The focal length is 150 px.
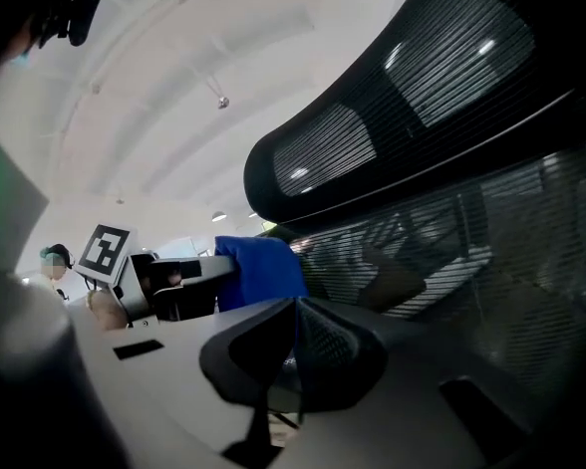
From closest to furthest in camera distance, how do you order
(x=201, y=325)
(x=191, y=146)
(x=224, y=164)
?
(x=201, y=325), (x=191, y=146), (x=224, y=164)

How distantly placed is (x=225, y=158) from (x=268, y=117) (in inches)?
67.60

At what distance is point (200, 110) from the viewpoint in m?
2.073

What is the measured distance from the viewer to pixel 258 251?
0.193 metres

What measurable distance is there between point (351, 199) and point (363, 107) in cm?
8.8

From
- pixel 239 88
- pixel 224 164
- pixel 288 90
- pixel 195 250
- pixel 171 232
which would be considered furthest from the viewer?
pixel 195 250

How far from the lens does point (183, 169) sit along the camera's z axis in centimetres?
347.6

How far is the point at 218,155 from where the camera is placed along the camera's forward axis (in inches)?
143.53

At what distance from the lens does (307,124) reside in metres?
0.152

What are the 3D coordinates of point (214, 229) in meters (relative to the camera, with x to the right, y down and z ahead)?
(-3.374, -0.185, 6.126)

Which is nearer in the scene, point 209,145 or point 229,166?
point 209,145

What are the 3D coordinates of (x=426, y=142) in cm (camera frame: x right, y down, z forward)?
(9.2, -6.2, 7.2)

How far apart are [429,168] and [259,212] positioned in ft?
0.639

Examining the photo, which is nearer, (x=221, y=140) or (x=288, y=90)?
(x=288, y=90)

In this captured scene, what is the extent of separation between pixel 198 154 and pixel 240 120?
1.419m

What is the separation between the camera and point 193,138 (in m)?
2.686

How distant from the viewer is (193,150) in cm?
303.8

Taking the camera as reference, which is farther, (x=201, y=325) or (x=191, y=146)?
(x=191, y=146)

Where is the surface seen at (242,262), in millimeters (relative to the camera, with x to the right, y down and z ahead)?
(-62, 35, 181)

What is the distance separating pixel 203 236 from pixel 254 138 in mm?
4531

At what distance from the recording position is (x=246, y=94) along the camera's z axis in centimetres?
216.8

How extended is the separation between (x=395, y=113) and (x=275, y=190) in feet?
0.504

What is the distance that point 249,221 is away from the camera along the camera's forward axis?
22.870 ft
